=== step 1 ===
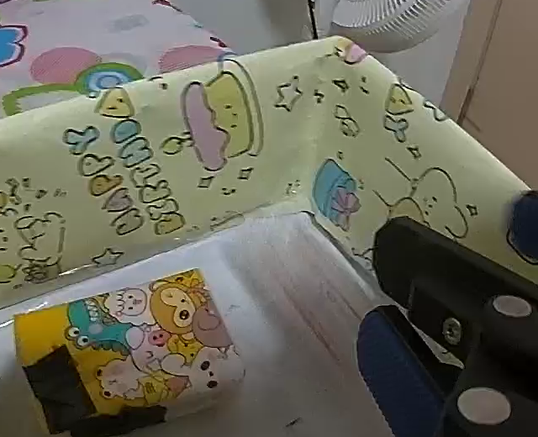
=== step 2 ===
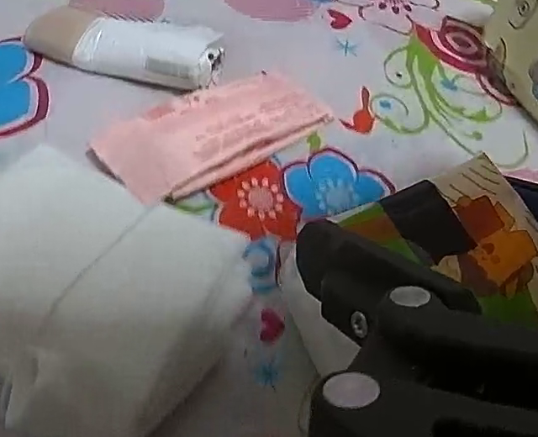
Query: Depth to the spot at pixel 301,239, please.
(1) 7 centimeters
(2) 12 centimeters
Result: 2
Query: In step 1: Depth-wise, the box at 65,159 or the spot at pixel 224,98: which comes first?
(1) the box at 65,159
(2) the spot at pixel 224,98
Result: 1
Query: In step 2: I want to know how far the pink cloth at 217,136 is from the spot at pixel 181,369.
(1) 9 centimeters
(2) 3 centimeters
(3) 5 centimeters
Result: 1
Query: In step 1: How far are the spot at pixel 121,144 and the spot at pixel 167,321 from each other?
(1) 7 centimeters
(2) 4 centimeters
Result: 1
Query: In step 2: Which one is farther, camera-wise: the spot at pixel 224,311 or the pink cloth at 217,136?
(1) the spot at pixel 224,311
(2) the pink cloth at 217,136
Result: 2
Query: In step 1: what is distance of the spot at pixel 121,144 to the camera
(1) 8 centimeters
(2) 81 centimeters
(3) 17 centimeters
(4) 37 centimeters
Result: 3
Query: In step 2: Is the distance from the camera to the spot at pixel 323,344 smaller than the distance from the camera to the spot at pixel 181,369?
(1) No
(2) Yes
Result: 1
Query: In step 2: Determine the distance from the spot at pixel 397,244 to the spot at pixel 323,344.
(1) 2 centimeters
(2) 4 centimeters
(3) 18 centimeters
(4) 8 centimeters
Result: 2
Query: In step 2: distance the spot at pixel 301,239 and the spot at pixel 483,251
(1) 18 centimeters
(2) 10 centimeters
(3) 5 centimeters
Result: 3
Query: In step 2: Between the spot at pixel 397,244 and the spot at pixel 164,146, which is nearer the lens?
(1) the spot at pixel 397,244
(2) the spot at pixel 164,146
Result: 1
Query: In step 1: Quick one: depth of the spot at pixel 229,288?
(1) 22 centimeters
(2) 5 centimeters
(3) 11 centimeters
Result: 1
